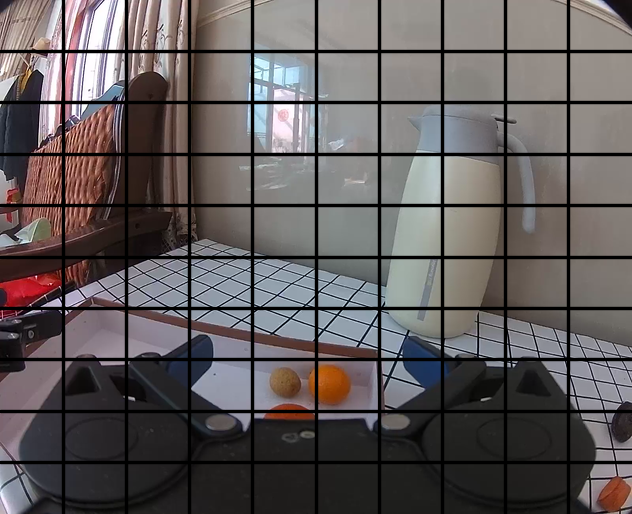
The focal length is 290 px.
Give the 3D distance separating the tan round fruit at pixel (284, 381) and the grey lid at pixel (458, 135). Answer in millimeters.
299
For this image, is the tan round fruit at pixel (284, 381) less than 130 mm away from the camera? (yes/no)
no
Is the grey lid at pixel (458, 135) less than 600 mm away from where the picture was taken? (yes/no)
yes
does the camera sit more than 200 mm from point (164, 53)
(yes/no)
yes
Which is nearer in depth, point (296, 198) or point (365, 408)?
point (365, 408)
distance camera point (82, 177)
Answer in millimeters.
563
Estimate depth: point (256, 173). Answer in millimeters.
566
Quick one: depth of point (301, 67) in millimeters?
446
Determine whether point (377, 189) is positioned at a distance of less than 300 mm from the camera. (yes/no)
no
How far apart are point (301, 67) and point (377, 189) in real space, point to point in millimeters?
269
